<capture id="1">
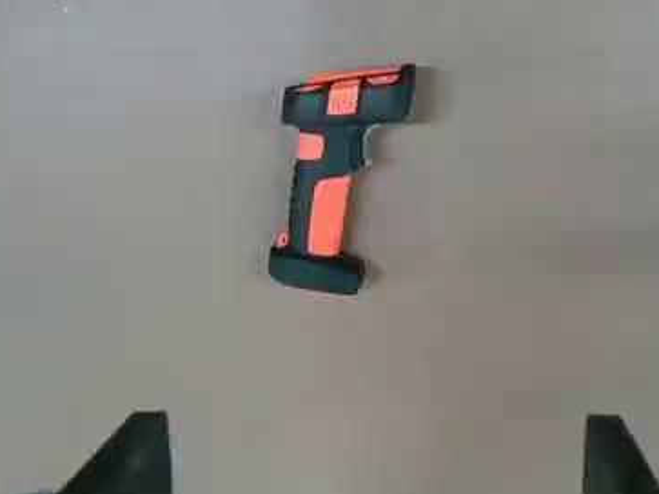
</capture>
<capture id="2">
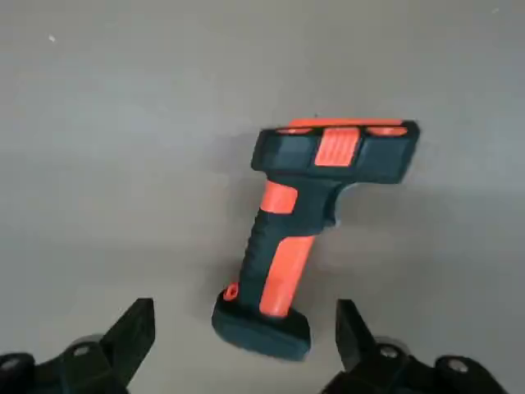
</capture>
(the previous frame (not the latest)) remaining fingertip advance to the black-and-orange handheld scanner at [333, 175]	0.405 m
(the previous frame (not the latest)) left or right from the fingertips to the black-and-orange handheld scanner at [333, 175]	Left
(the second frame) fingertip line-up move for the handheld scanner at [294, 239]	Right by 0.028 m; up by 0.018 m
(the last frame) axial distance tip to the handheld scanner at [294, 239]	0.062 m
